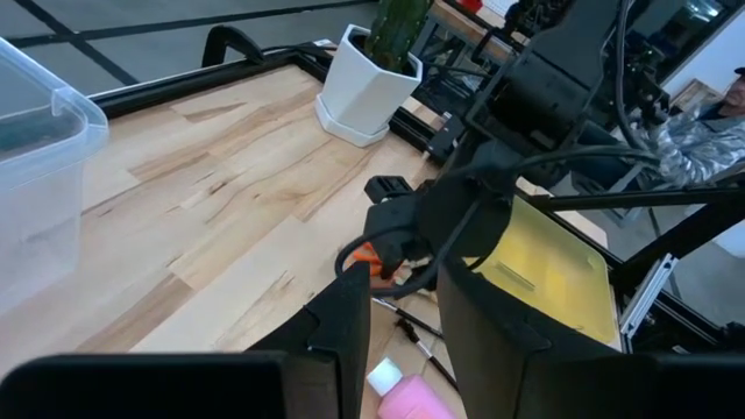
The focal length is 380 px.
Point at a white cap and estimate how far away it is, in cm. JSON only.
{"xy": [384, 377], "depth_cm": 33.1}
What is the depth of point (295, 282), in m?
0.395
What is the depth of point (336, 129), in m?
0.608
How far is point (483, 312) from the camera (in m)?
0.073
